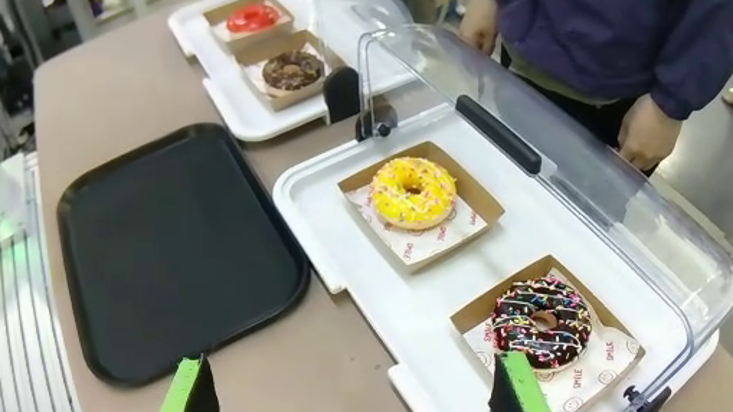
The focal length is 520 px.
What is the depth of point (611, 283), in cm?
48.1
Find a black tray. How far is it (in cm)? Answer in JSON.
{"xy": [182, 255], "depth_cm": 58.7}
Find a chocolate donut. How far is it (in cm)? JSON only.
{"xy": [547, 300], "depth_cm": 46.7}
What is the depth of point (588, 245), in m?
0.511
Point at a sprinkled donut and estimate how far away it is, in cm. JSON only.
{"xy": [412, 190], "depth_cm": 58.9}
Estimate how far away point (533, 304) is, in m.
0.469
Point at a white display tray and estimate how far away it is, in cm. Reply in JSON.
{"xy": [406, 307], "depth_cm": 51.2}
